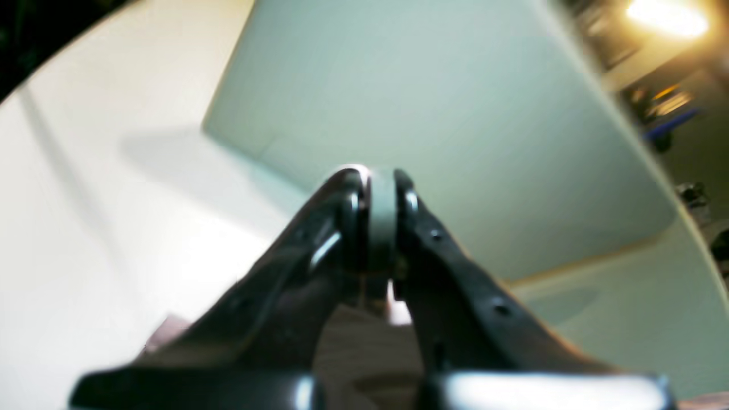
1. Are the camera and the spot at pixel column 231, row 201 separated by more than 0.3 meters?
yes
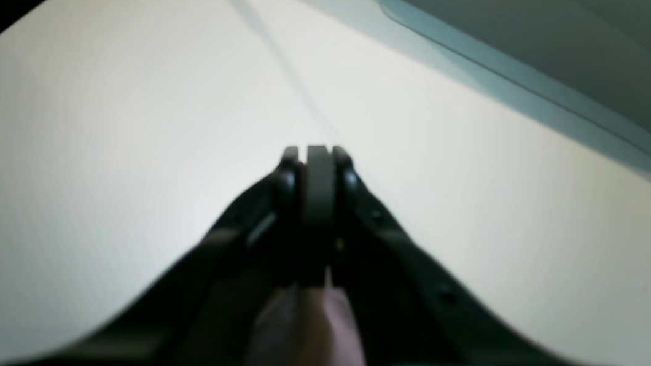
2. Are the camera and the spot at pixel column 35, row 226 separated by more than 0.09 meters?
yes
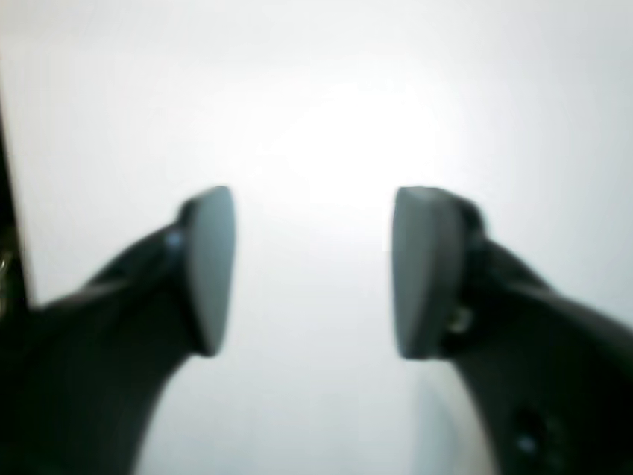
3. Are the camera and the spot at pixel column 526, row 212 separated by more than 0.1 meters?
yes
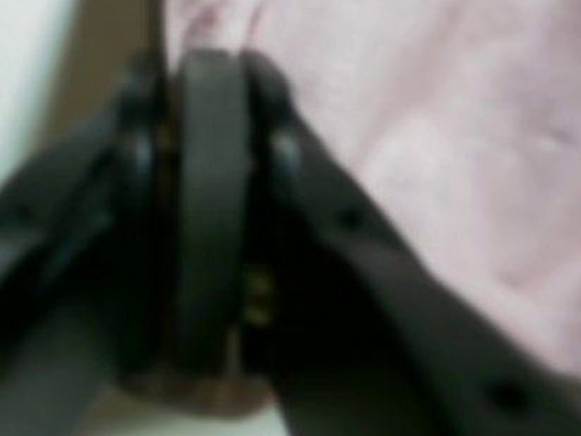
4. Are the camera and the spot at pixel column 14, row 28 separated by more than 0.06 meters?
yes
